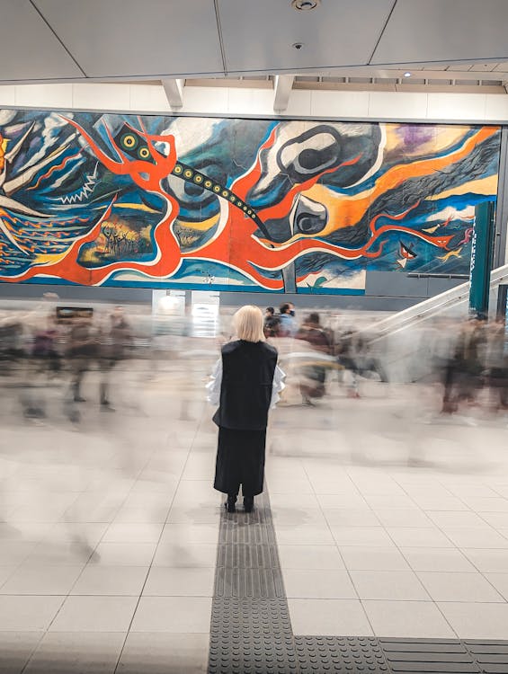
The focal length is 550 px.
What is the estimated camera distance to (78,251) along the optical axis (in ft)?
45.6

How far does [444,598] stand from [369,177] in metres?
12.5

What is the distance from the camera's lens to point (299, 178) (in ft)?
45.7

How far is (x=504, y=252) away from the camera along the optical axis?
14133 mm

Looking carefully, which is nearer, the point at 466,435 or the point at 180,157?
the point at 466,435

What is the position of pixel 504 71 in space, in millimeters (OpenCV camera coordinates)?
(5111, -5413, 11211)

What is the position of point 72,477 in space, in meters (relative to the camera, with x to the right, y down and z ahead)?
(-1.50, 1.16, 4.54)

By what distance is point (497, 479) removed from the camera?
15.7ft

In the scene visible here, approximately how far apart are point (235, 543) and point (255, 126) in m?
12.2

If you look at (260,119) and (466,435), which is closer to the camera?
(466,435)

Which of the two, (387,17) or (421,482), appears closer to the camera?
(387,17)

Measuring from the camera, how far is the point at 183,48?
1.96 metres

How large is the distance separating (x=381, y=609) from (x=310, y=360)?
559 centimetres

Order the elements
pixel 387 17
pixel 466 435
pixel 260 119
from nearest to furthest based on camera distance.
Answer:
pixel 387 17
pixel 466 435
pixel 260 119

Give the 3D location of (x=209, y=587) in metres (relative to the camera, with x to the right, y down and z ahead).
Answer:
(-0.23, 1.31, 2.87)

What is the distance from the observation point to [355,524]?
12.4 ft

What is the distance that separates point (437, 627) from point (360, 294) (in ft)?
38.8

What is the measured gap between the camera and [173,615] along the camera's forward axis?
2.60 metres

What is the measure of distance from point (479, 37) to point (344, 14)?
485 millimetres

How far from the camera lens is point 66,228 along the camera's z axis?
13914 mm

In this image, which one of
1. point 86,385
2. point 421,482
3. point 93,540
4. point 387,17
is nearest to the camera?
point 387,17

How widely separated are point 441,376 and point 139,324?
472 centimetres

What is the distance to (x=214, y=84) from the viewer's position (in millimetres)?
13641
